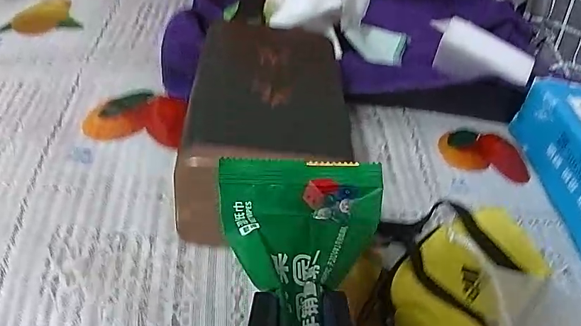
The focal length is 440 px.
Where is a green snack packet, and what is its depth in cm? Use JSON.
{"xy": [301, 227], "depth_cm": 13.5}
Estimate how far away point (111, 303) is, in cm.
18.9
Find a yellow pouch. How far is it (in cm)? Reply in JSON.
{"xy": [454, 312], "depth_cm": 19.1}
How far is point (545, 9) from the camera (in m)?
0.40
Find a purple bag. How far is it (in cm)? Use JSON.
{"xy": [418, 15], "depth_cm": 43.8}
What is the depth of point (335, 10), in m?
0.30
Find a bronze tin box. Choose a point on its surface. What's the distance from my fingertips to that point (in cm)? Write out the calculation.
Where the fingertips would meet: pixel (296, 307), depth ≈ 13.1 cm
Bronze tin box: pixel (266, 114), depth ≈ 19.8 cm
Forward = object depth - fingertip depth = 19.8 - 13.1 = 6.7 cm
Right of the fingertips ≈ -1.4 cm
Down from the fingertips ≈ -7.1 cm
Straight-line distance = sqrt(forward^2 + right^2 + down^2) = sqrt(6.7^2 + (-1.4)^2 + (-7.1)^2) = 9.9 cm
